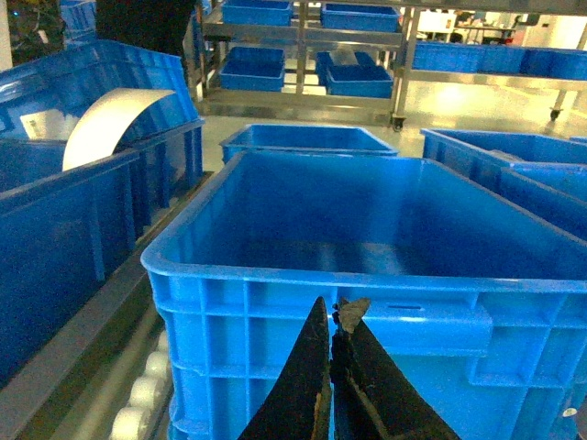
Tell me the distance from the viewpoint to the spot at pixel (192, 221). Don't use digits.
Answer: Thirty centimetres.
Tell me the distance from the viewpoint to the spot at pixel (26, 377). Don't use digits.
Answer: Thirty-two centimetres.
Tell me the distance from the viewpoint to the spot at pixel (77, 207). Don't use digits.
Answer: Forty-three centimetres.
Tell me the distance from the viewpoint to the spot at pixel (269, 296). Don't use digits.
Answer: Twenty-two centimetres.
Tell me the distance from the viewpoint to the spot at pixel (408, 318). Don't use digits.
Answer: Twenty-one centimetres.
Tell me the distance from the viewpoint to the spot at pixel (493, 303). Don't use digits.
Answer: Twenty-two centimetres.
